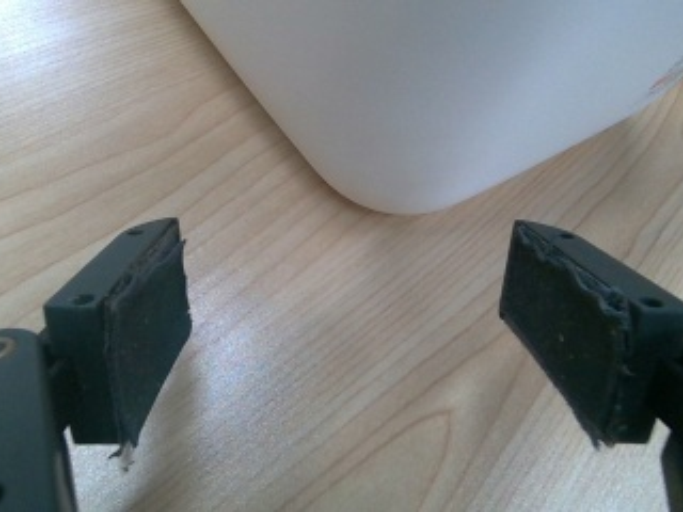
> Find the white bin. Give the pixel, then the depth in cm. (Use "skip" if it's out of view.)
column 459, row 86, 10 centimeters
